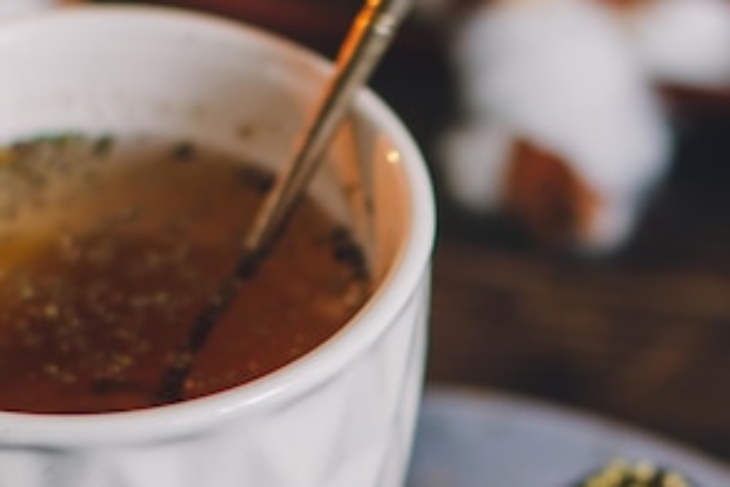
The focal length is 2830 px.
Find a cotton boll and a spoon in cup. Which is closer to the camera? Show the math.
Cotton boll: at (555, 106), depth ≈ 49.4 cm
Spoon in cup: at (357, 61), depth ≈ 35.9 cm
Comparison: 35.9 < 49.4
Closer to the camera: spoon in cup
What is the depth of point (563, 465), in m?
0.433
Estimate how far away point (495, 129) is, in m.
0.498
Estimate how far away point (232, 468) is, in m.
0.334
